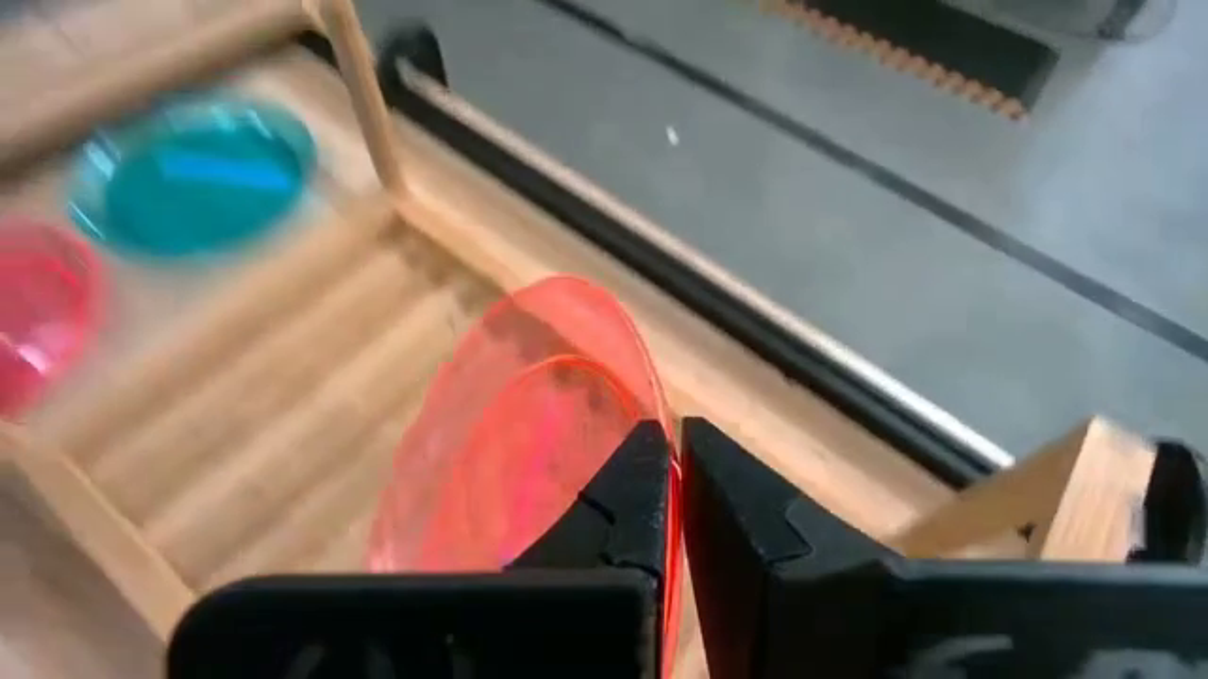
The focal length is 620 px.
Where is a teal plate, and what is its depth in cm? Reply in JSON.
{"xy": [191, 178], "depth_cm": 43.3}
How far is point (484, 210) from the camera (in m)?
0.44
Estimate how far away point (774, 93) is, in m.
1.96
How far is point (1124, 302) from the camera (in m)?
1.58
